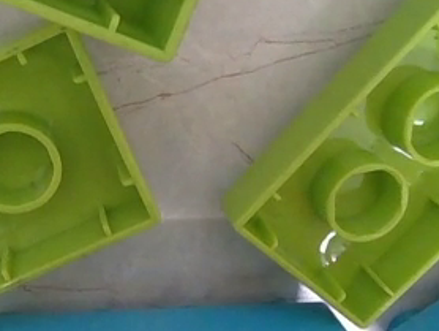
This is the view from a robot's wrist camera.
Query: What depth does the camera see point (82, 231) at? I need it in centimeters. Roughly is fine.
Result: 9 cm
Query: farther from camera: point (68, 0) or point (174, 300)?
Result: point (174, 300)
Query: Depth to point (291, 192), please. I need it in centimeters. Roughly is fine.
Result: 10 cm
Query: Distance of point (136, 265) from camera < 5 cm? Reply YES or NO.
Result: NO
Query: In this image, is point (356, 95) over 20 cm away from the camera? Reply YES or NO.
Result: NO
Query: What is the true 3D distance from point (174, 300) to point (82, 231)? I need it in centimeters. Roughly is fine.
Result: 3 cm
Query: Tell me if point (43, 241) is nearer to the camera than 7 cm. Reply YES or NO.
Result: NO
